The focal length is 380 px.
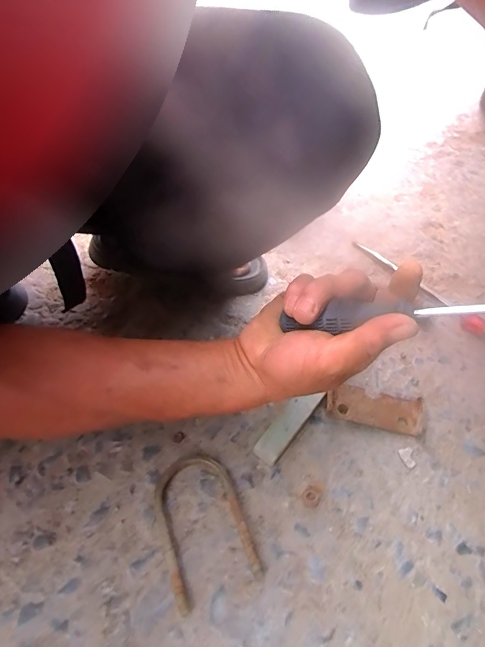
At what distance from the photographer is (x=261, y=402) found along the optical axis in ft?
0.976

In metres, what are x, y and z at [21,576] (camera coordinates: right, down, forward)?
(-0.196, 0.224, 0.335)

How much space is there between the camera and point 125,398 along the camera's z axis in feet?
0.930

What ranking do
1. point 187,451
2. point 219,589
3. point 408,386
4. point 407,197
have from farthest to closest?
point 407,197 > point 408,386 > point 187,451 > point 219,589

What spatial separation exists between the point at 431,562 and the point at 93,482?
333 mm

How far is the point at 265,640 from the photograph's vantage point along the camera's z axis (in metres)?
0.302

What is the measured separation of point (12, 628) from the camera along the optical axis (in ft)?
1.015

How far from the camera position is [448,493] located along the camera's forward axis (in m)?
0.379

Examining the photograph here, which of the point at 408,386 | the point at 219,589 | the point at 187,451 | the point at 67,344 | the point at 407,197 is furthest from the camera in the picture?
the point at 407,197

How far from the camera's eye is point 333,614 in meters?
0.313

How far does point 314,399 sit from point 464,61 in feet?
3.742

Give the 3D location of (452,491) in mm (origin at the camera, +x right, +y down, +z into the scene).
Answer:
(211, 169, 380)

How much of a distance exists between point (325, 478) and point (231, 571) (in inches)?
4.93

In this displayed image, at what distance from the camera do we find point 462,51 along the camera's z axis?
100.2 centimetres

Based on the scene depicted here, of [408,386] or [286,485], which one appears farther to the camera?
[408,386]

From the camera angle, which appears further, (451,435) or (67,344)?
(451,435)

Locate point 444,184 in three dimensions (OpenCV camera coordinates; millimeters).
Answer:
(448, -308, 839)

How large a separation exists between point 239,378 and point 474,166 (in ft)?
3.082

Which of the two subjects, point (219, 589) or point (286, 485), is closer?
point (219, 589)

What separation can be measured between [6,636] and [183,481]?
18.0cm

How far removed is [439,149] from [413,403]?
0.828m

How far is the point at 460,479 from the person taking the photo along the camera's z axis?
387 mm

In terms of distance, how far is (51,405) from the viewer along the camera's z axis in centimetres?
26.9
